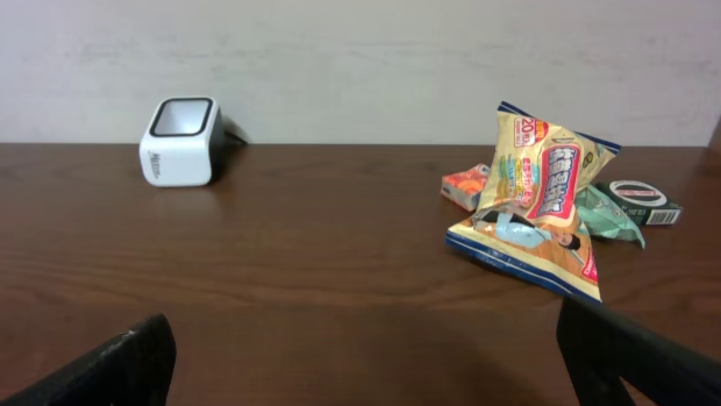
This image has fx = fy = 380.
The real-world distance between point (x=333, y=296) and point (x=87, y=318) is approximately 8.1 inches.
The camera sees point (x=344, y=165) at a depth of 21.7 inches.
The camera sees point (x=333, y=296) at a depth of 13.1 inches.
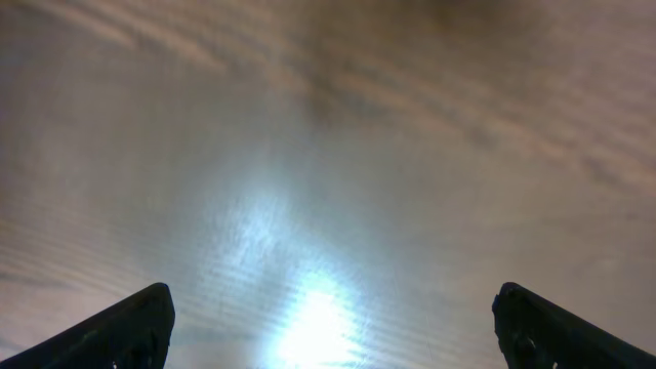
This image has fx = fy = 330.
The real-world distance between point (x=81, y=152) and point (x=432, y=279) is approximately 10.3 inches.
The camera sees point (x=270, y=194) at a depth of 9.0 inches.
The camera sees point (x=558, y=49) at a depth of 8.2 inches.
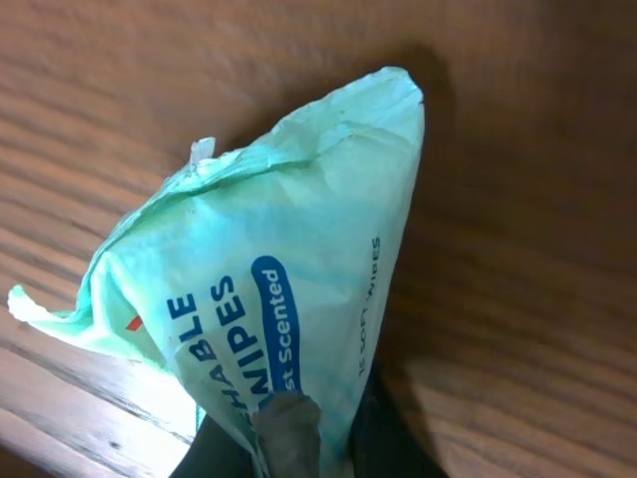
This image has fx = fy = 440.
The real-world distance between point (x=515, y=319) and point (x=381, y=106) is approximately 2.2 inches.
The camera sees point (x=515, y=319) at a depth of 4.0 inches.
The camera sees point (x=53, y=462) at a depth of 4.6 inches.
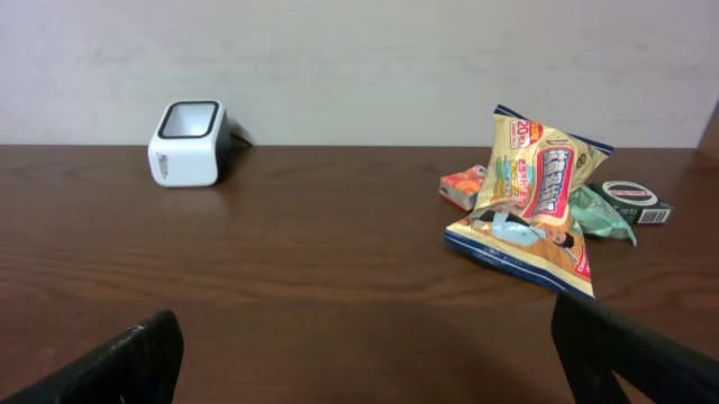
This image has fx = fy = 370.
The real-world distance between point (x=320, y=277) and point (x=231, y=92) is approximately 14.4 inches.
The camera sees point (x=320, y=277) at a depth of 13.7 inches.
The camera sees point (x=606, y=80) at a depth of 22.0 inches.
